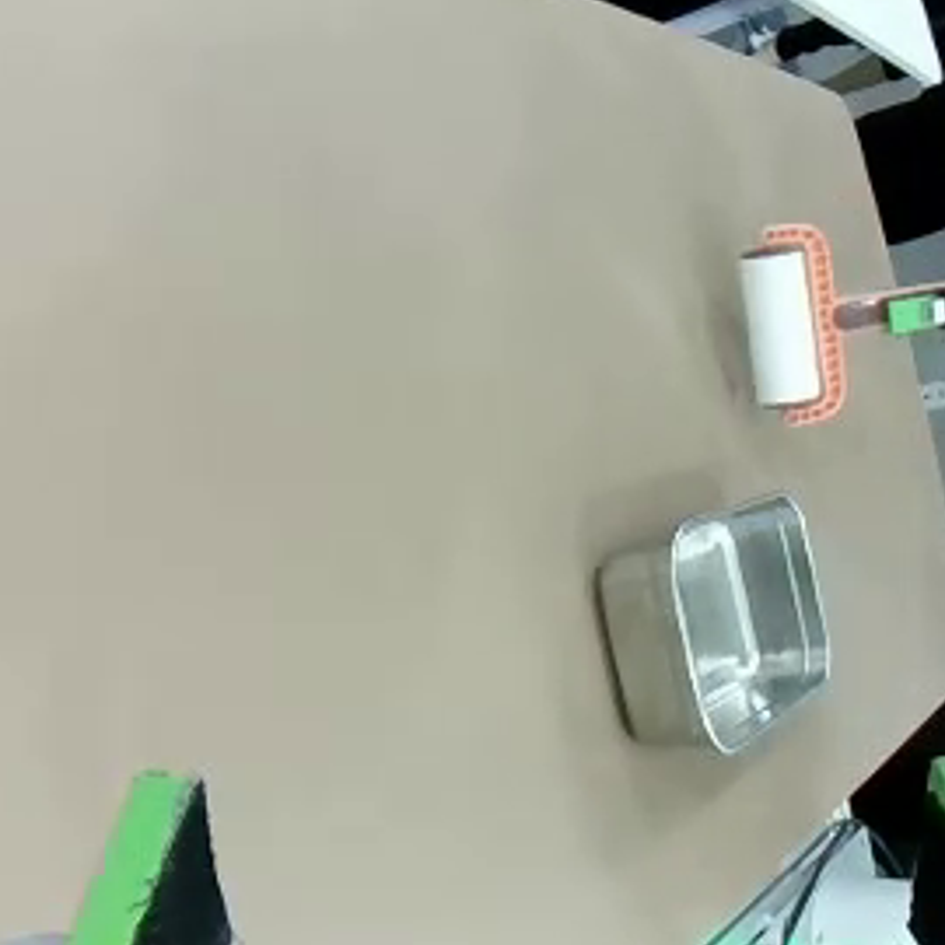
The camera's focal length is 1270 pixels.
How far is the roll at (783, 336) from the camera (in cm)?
84.9
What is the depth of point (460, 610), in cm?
59.0
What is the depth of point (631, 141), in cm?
83.2
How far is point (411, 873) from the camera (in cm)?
52.5
